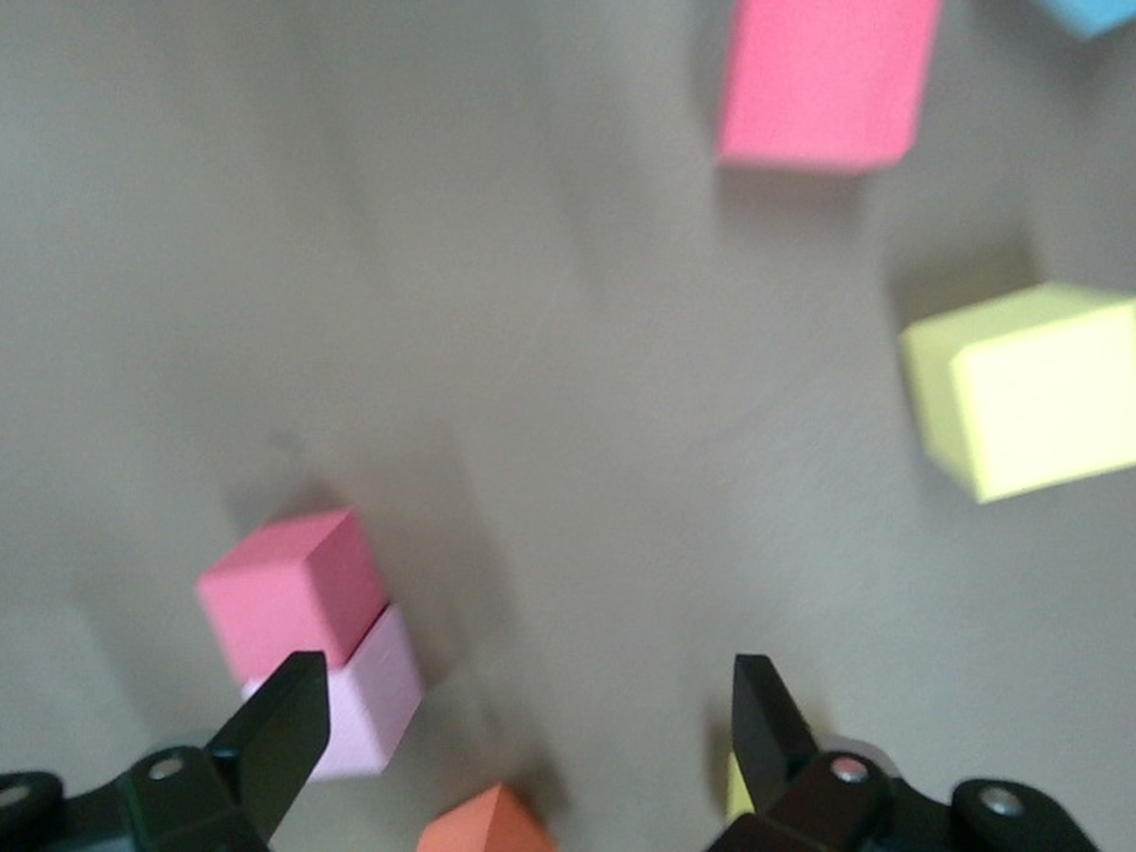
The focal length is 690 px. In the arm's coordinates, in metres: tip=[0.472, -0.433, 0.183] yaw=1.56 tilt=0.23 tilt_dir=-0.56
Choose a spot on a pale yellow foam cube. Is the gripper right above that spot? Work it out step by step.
Pale yellow foam cube: pixel (1023, 377)
Where the gripper would land: (598, 449)
Gap right in the picture ~ 0.161 m
Gap up in the picture ~ 0.052 m
Picture right, in the arm's axes = (cos(yaw), sin(yaw)) = (cos(1.56), sin(1.56)) = (0.011, 1.000)
Picture up, in the arm's axes = (-sin(yaw), cos(yaw)) = (-1.000, 0.011)
Move = gap right * picture right + gap up * picture up = 0.161 * (0.011, 1.000) + 0.052 * (-1.000, 0.011) = (-0.050, 0.162) m
Goal = tip + move = (0.472, -0.433) + (-0.050, 0.162) = (0.422, -0.271) m
Distance to move = sqrt((-0.050)**2 + 0.162**2) = 0.170 m
Lined up (within 0.02 m)? 0.170 >= 0.02, so no
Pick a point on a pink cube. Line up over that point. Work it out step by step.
Pink cube: pixel (297, 586)
Where the gripper would land: (598, 449)
Gap right in the picture ~ -0.139 m
Gap up in the picture ~ -0.054 m
Picture right, in the arm's axes = (cos(yaw), sin(yaw)) = (cos(1.56), sin(1.56)) = (0.011, 1.000)
Picture up, in the arm's axes = (-sin(yaw), cos(yaw)) = (-1.000, 0.011)
Move = gap right * picture right + gap up * picture up = -0.139 * (0.011, 1.000) + (-0.054) * (-1.000, 0.011) = (0.052, -0.140) m
Goal = tip + move = (0.472, -0.433) + (0.052, -0.140) = (0.524, -0.573) m
Distance to move = sqrt(0.052**2 + (-0.140)**2) = 0.149 m
Lined up already (within 0.02 m)? 0.149 >= 0.02, so no
